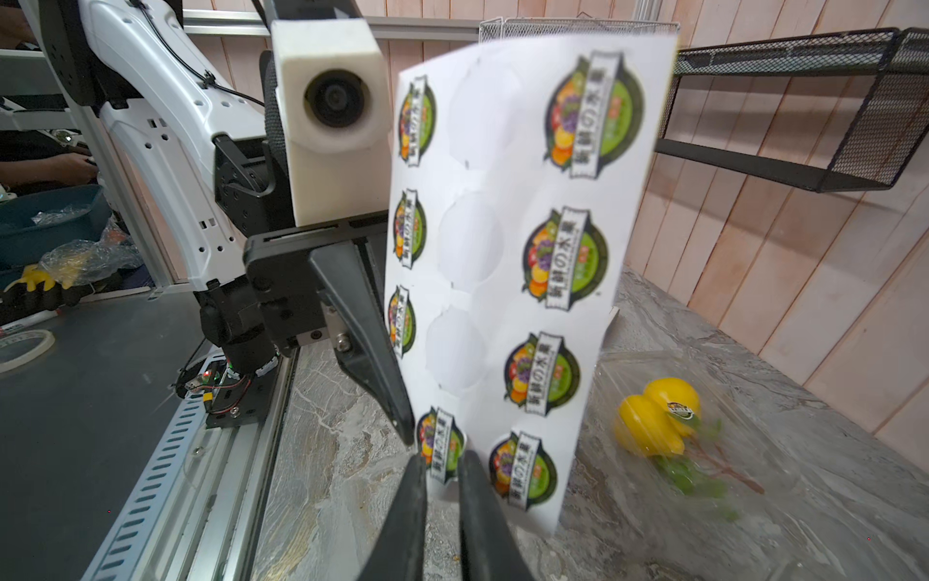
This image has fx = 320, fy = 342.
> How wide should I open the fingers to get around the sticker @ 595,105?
Around 0.017 m
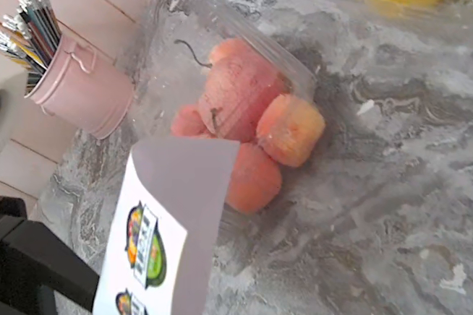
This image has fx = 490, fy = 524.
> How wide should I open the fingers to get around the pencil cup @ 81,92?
Around 0.110 m
